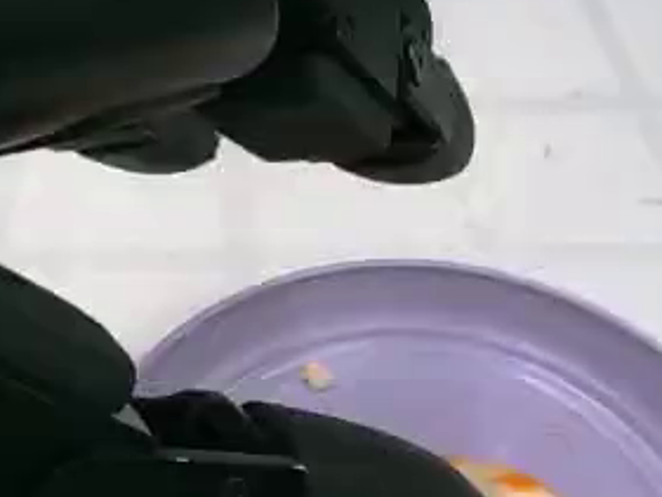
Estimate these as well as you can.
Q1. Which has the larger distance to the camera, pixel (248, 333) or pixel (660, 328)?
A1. pixel (660, 328)

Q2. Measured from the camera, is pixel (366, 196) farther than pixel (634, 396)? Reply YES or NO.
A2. YES

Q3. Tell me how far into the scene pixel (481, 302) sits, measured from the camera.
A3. 297 millimetres

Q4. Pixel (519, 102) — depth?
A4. 414 millimetres

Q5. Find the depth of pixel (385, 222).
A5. 351 millimetres

